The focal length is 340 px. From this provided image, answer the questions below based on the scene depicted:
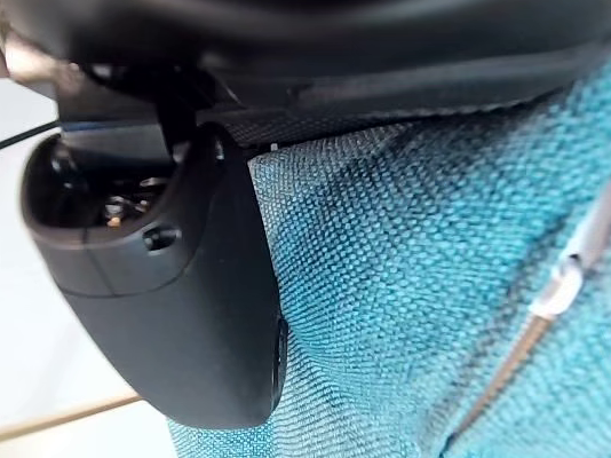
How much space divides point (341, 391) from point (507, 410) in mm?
37

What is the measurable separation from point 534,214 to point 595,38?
0.025 m

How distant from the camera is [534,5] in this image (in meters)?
0.042

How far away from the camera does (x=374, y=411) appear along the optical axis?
8.0 centimetres

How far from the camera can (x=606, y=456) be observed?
59 millimetres

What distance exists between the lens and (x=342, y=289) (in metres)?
0.073

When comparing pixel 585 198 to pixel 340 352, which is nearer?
pixel 585 198

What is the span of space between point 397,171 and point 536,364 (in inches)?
1.62

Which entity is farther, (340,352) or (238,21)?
(340,352)

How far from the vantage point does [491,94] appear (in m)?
0.052

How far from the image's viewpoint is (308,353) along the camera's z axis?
0.088 metres

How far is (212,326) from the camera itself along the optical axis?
0.066 metres

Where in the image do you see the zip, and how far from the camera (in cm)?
[564, 283], 5.3 cm

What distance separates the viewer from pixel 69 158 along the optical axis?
64mm

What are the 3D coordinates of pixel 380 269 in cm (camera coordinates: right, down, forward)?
(1.5, 0.8, 6.7)

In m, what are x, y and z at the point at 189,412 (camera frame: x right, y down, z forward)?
(-0.027, 0.042, 0.079)

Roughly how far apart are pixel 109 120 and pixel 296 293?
0.051m
